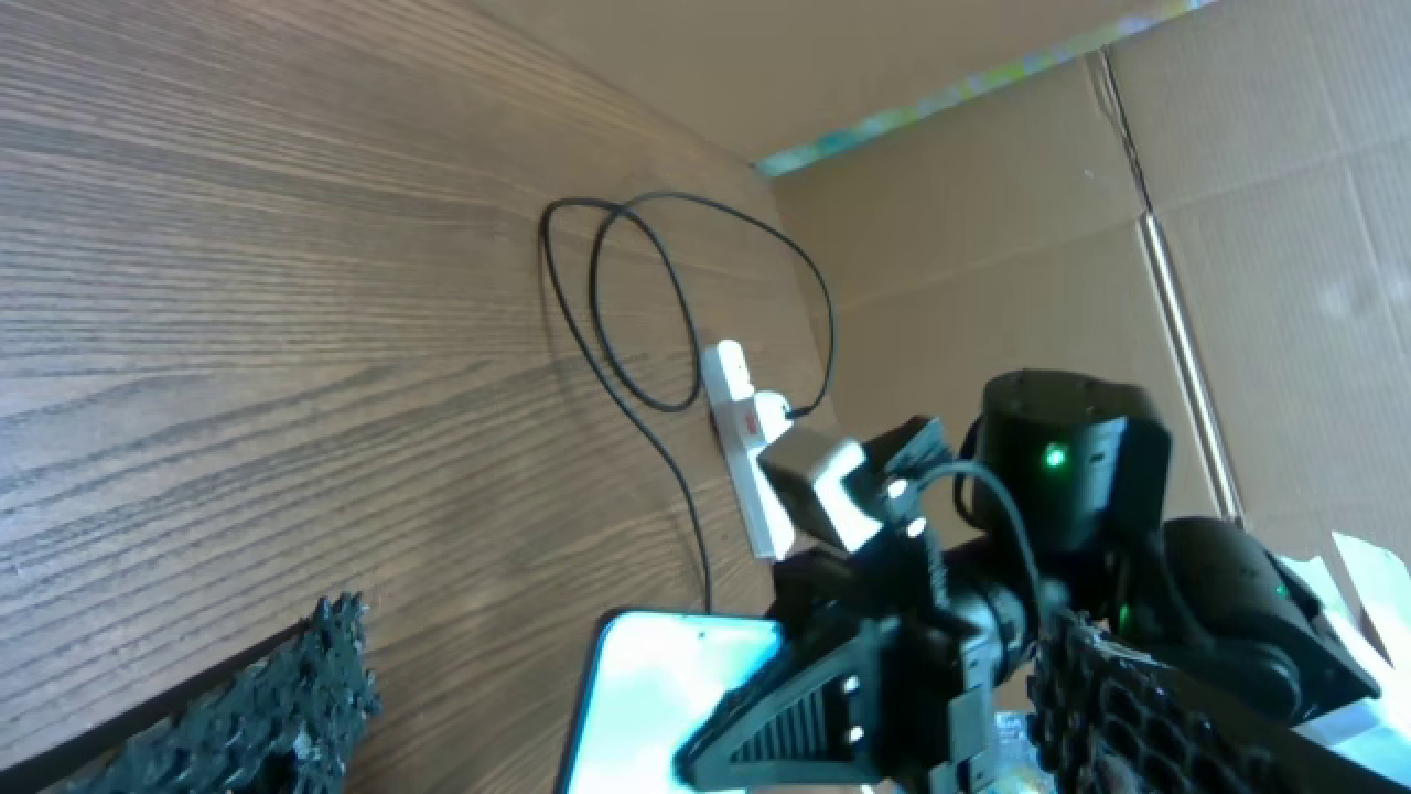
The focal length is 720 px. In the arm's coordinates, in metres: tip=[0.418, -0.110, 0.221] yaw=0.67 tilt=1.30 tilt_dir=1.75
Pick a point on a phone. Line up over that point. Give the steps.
Phone: pixel (669, 660)
Going straight down, the gripper lands: left of the picture
Gap right in the picture: about 0.124 m
Gap up in the picture: about 0.031 m
Picture right, in the arm's axes = (cos(yaw), sin(yaw)) = (cos(0.67), sin(0.67)) = (0.784, 0.621)
Picture up, in the arm's axes = (-sin(yaw), cos(yaw)) = (-0.621, 0.784)
Move = gap right * picture right + gap up * picture up = 0.124 * (0.784, 0.621) + 0.031 * (-0.621, 0.784) = (0.078, 0.101) m
Goal = tip + move = (0.418, -0.110) + (0.078, 0.101) = (0.496, -0.009) m
Distance to move = sqrt(0.078^2 + 0.101^2) = 0.128 m
Lined up before the move (within 0.02 m)? 0.128 >= 0.02, so no
